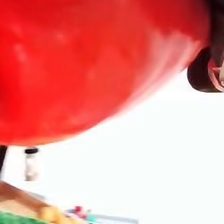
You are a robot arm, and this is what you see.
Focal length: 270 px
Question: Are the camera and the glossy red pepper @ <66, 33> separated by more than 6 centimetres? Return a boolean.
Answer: True

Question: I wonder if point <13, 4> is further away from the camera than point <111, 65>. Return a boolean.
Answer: False

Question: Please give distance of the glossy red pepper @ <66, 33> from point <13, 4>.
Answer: Approx. 2.7 centimetres

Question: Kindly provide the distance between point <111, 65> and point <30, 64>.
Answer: Approx. 4.2 centimetres

